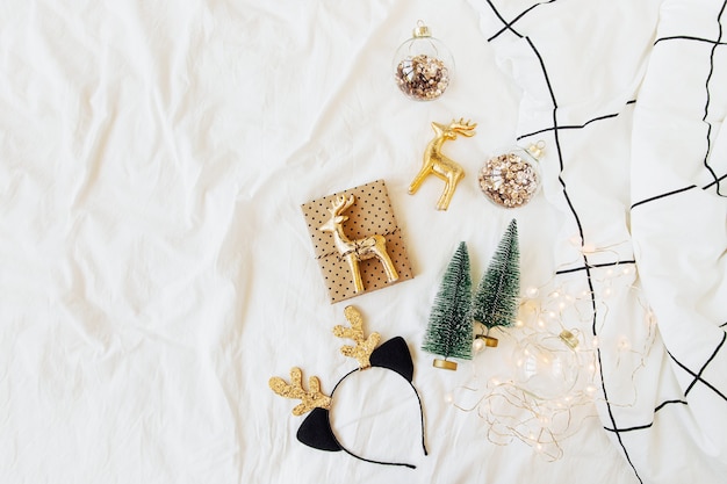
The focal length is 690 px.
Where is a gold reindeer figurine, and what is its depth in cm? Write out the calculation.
Pixel: (357, 245)
Opposite edges: (331, 202), (389, 281)
Size in the image = sqrt((389 - 331)**2 + (281 - 202)**2) = 98 px
Physical size ~ 12.0 cm
Depth = focal length * physical size / size in the image = 690 * 12.0 / 98 = 84.5 cm
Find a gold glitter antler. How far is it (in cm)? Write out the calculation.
Pixel: (300, 392)
Opposite edges: (272, 377), (330, 406)
Size in the image = sqrt((330 - 272)**2 + (406 - 377)**2) = 65 px
Physical size ~ 8.1 cm
Depth = focal length * physical size / size in the image = 690 * 8.1 / 65 = 86.0 cm
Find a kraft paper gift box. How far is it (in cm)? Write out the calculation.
Pixel: (357, 239)
Opposite edges: (347, 189), (366, 291)
Size in the image = sqrt((366 - 347)**2 + (291 - 189)**2) = 104 px
Physical size ~ 13.2 cm
Depth = focal length * physical size / size in the image = 690 * 13.2 / 104 = 87.6 cm
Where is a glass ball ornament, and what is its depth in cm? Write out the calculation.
Pixel: (423, 65)
Opposite edges: (420, 21), (424, 100)
Size in the image = sqrt((424 - 420)**2 + (100 - 21)**2) = 79 px
Physical size ~ 10.0 cm
Depth = focal length * physical size / size in the image = 690 * 10.0 / 79 = 87.3 cm
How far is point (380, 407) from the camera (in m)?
0.872
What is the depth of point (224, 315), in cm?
86.5
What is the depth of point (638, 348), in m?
0.861
